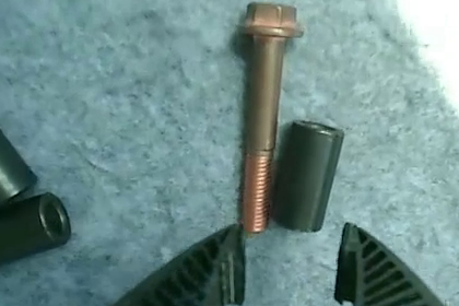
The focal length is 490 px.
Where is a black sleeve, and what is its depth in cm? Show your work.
Pixel: (308, 173)
Opposite edges: (291, 229), (317, 123)
Size in pixels = sqrt((317 - 291)^2 + (229 - 123)^2) = 109 px
Real size: about 3.6 cm
Distance from the camera = focal length * real size / size in pixels = 490 * 3.6 / 109 = 16.2 cm
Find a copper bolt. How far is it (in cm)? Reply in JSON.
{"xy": [261, 116], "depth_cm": 15.9}
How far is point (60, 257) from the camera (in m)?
0.171
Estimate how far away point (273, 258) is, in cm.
17.7
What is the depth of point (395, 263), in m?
0.109
